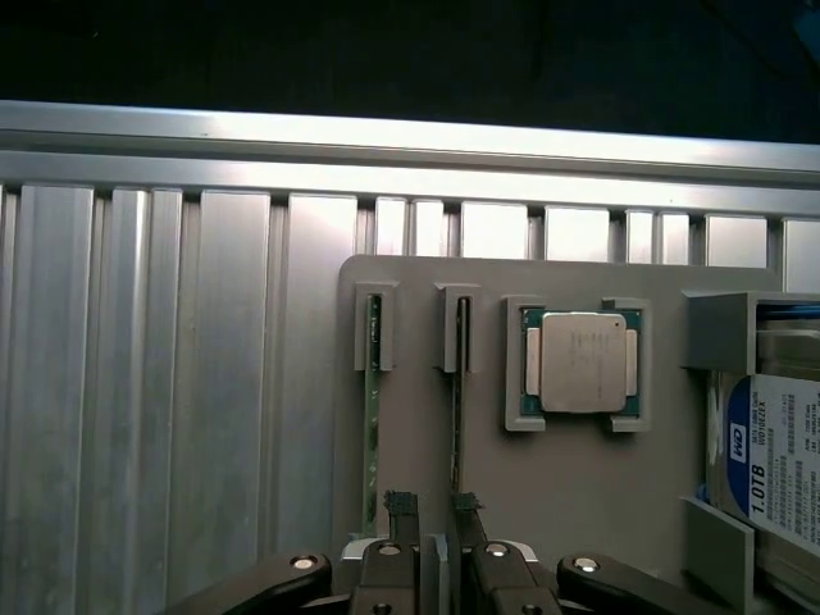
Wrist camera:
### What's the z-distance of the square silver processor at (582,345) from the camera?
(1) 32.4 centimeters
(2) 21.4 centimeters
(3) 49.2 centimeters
2

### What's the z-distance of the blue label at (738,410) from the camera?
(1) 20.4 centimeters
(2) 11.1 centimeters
1

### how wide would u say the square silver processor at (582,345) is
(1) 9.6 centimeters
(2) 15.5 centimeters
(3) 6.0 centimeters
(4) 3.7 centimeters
4

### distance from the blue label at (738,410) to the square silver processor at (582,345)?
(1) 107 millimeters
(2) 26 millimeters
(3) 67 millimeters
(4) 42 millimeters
3

